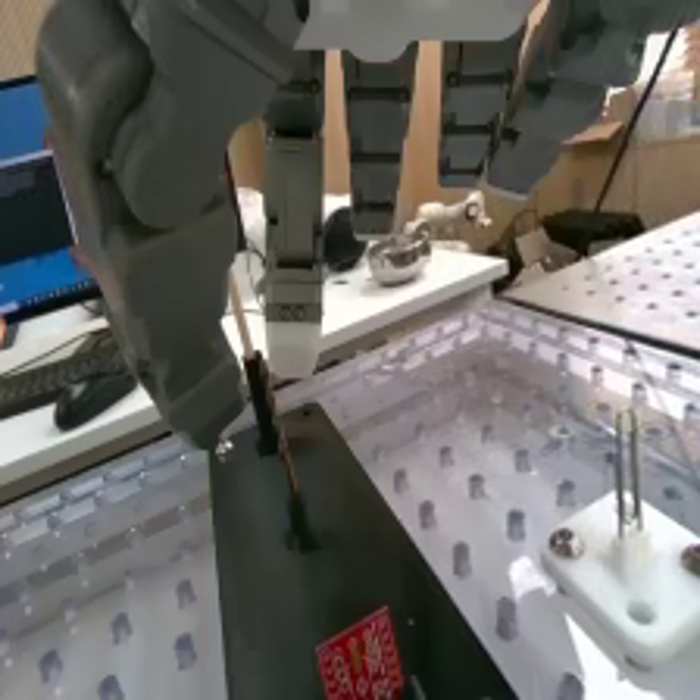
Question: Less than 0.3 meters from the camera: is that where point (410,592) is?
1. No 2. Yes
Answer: 2.

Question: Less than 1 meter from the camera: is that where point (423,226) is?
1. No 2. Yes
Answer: 1.

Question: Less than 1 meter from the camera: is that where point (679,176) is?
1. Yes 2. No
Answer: 2.

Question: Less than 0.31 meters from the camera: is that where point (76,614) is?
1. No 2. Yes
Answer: 2.

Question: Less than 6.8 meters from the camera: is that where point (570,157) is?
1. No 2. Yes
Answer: 2.

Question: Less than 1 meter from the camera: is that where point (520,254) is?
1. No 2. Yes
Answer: 1.

